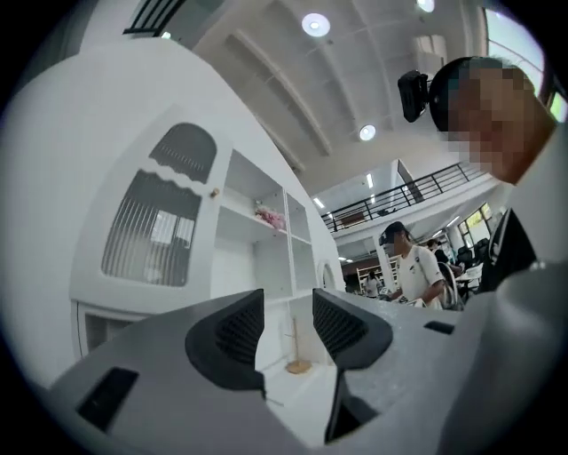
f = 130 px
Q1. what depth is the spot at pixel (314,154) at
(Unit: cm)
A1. 500.1 cm.

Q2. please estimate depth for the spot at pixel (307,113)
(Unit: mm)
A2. 3490 mm.

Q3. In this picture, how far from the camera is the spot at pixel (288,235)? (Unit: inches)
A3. 27.1 in.

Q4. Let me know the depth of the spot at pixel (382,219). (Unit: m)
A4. 3.507 m.

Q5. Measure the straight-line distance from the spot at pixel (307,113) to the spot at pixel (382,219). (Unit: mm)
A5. 4049 mm.

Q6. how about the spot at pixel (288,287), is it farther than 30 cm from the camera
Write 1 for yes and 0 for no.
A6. 1

